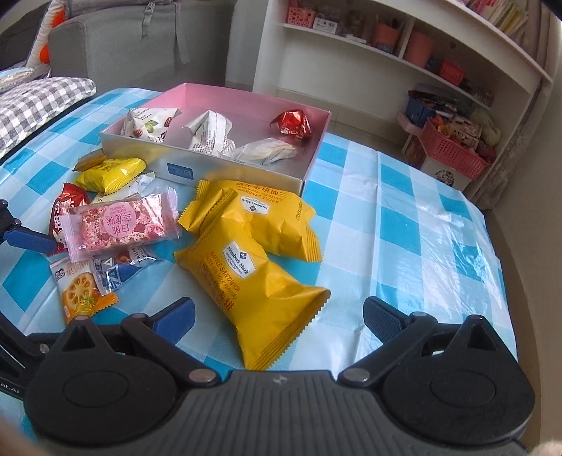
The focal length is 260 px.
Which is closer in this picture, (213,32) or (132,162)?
(132,162)

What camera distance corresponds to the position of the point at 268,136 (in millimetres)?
353

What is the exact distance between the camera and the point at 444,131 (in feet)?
2.49

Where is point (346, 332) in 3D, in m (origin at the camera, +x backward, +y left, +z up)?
(-0.189, -0.052, -0.072)

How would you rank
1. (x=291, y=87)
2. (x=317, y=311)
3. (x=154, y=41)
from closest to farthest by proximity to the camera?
(x=317, y=311), (x=154, y=41), (x=291, y=87)

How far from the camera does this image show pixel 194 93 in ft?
1.23

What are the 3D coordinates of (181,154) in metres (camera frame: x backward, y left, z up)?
(-0.233, 0.094, 0.082)

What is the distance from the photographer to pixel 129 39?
429mm

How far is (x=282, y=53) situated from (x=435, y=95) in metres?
0.71

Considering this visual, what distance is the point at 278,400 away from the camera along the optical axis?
4.8cm

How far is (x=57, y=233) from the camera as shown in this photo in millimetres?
179

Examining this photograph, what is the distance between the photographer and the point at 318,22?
2.542ft

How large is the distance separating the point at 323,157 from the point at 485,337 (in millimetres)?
319

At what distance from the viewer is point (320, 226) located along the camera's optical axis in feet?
0.84

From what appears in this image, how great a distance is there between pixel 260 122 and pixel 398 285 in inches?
11.97

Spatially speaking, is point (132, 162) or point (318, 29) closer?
point (132, 162)

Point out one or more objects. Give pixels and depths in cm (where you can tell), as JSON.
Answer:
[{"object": "table", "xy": [403, 218], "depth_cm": 29.4}, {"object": "red basket", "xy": [453, 150], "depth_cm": 78.0}, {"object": "pink bar", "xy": [119, 228], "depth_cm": 17.3}, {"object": "grey sofa", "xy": [140, 46], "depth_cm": 47.5}, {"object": "pink-lined box", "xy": [316, 147]}, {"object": "checked cushion", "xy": [38, 102]}]

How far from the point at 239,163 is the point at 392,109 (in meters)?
1.21
